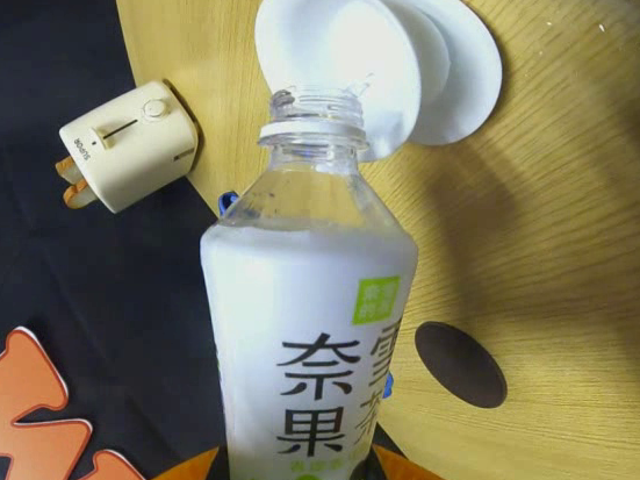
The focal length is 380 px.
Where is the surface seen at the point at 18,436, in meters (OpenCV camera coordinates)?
(-0.476, 0.324, 0.356)

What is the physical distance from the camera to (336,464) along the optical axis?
0.096 metres

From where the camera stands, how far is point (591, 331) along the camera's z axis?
167 millimetres

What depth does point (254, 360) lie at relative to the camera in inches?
3.49

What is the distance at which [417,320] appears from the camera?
0.328m

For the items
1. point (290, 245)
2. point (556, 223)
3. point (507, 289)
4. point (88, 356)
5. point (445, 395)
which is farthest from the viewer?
point (88, 356)

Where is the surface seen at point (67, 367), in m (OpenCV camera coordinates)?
(-0.386, 0.206, 0.441)

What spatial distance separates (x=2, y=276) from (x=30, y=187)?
18.0 centimetres

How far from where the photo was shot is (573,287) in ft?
0.555

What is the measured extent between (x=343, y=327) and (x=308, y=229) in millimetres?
28

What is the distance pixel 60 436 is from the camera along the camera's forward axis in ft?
1.288

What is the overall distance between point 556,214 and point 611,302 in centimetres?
6.1

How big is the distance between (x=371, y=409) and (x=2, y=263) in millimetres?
620

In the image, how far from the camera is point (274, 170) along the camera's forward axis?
105 millimetres

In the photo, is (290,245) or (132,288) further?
(132,288)

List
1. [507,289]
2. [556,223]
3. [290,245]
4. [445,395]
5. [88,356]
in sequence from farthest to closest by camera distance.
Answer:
[88,356]
[445,395]
[507,289]
[556,223]
[290,245]

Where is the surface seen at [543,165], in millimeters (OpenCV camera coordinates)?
(107, -45, 154)

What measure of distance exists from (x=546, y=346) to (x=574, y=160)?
141mm

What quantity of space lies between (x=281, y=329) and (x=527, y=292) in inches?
7.06

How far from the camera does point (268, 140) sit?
0.105m

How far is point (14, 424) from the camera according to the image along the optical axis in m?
0.362

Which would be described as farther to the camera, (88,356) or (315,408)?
(88,356)

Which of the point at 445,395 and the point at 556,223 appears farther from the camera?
the point at 445,395
